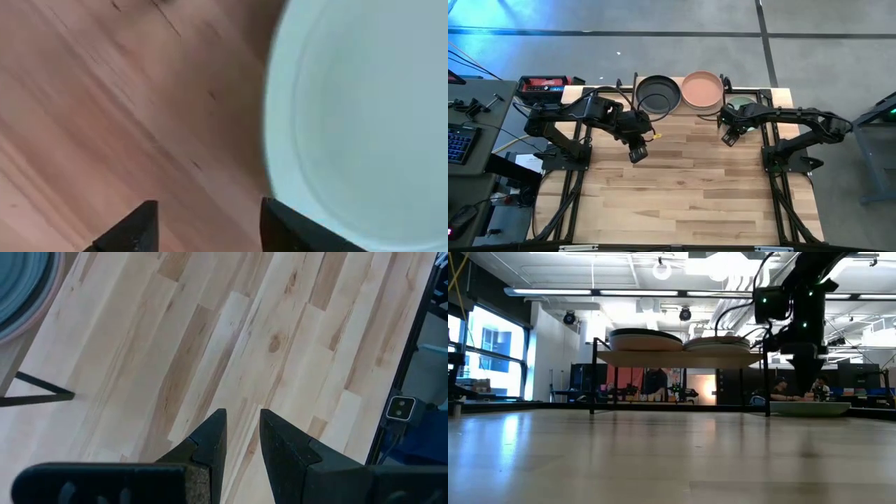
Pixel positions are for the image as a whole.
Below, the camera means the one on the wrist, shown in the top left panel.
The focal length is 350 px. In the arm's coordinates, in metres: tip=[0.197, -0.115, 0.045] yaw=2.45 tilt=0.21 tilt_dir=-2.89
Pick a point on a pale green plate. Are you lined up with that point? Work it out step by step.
Pale green plate: at (397, 111)
Going straight down, the gripper lands at: (186, 171)
Offset right in the picture ~ 0.107 m
Offset up in the picture ~ 0.028 m
Picture right, in the arm's axes = (cos(yaw), sin(yaw)) = (cos(2.45), sin(2.45)) = (-0.770, 0.638)
Picture up, in the arm's axes = (-sin(yaw), cos(yaw)) = (-0.638, -0.770)
Move = offset right * picture right + offset up * picture up = 0.107 * (-0.770, 0.638) + 0.028 * (-0.638, -0.770) = (-0.100, 0.047) m
Target = tip + move = (0.197, -0.115) + (-0.100, 0.047) = (0.097, -0.068) m
Distance to move = sqrt((-0.100)**2 + 0.047**2) = 0.110 m
Lined up (within 0.02 m)? 0.110 >= 0.02, so no
